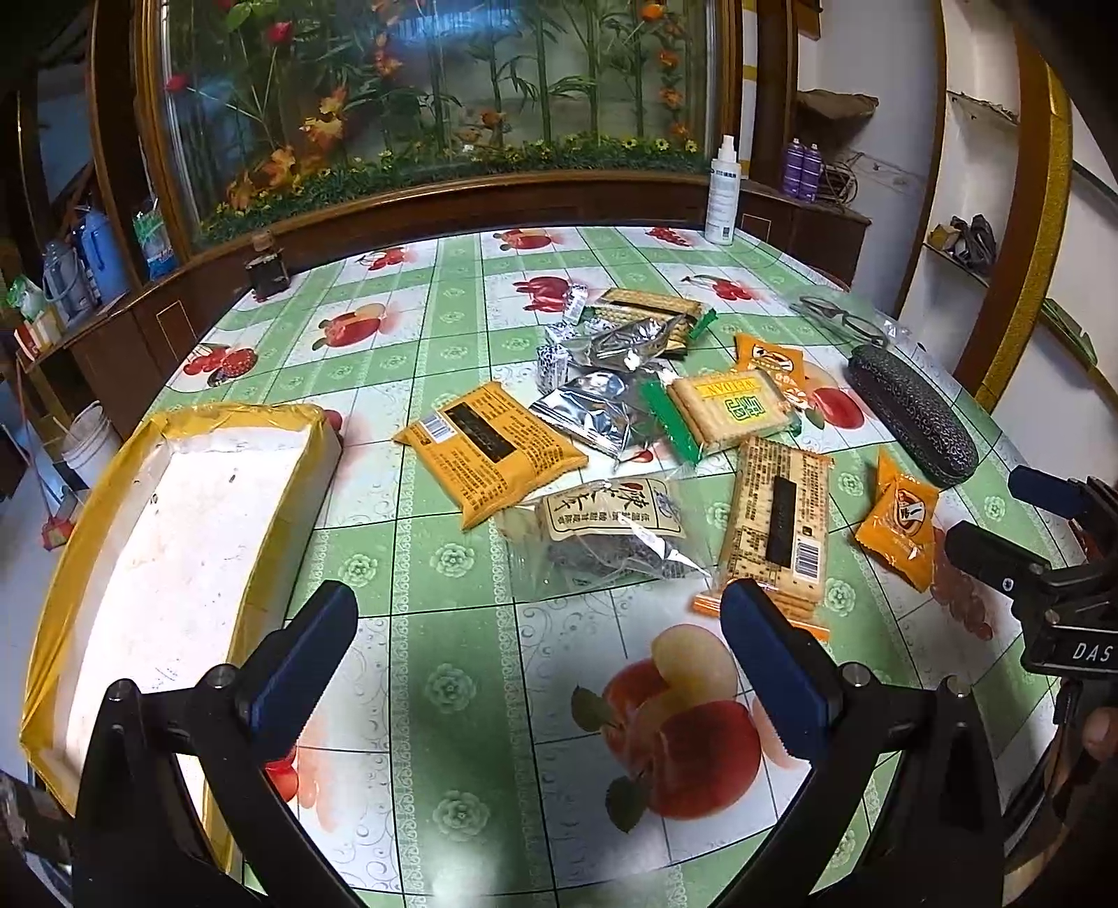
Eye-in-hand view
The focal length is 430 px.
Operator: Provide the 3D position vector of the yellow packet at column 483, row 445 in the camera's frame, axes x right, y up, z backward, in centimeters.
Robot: [-3.0, 0.7, -24.0]
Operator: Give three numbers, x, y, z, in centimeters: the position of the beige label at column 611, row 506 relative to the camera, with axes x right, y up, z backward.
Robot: [3.2, -2.0, -18.1]
